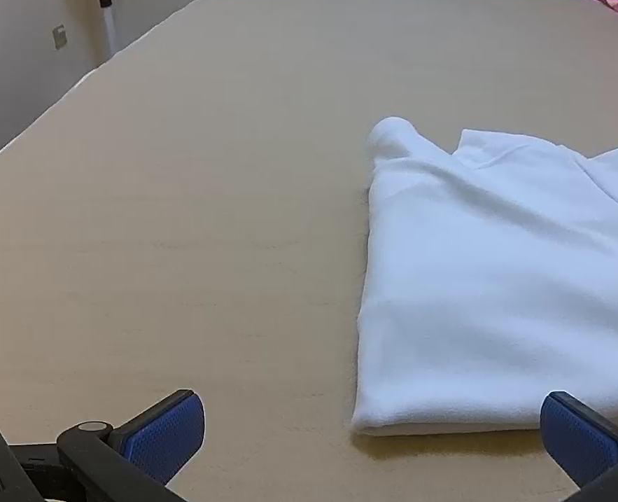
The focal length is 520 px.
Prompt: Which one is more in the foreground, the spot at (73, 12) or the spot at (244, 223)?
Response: The spot at (244, 223)

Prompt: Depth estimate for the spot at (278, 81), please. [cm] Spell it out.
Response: Seventy centimetres

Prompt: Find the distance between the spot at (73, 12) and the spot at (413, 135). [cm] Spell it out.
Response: Two hundred three centimetres

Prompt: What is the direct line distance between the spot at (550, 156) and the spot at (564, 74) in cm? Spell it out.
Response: Forty-five centimetres

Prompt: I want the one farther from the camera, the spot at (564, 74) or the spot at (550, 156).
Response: The spot at (564, 74)

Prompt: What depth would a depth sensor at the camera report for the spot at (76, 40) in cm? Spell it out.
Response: One hundred ninety-three centimetres

